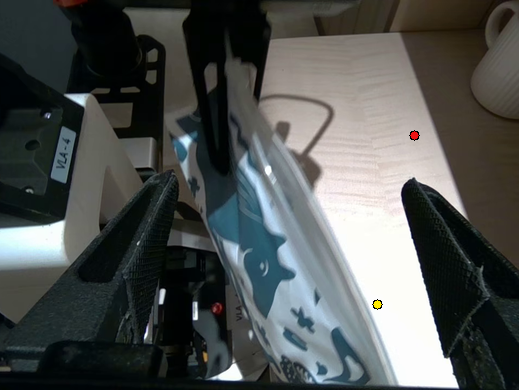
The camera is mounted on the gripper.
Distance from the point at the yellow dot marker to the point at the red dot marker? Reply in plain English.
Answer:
As the crow flies, the point at the red dot marker to the point at the yellow dot marker is 19.8 cm.
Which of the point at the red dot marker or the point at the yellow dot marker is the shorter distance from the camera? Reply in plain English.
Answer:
Of the point at the yellow dot marker and the point at the red dot marker, the one nearer the lens is the point at the yellow dot marker.
